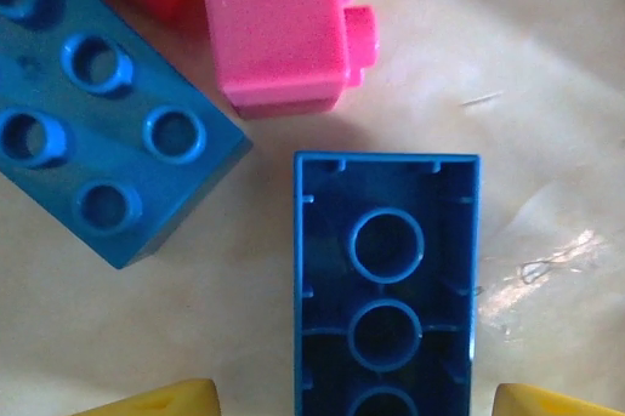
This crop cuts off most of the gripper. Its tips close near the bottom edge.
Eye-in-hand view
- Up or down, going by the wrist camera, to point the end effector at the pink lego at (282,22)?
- Up
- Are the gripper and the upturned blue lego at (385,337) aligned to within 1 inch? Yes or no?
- Yes
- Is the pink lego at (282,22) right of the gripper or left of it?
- Left
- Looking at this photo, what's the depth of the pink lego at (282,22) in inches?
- Roughly 2.6 inches
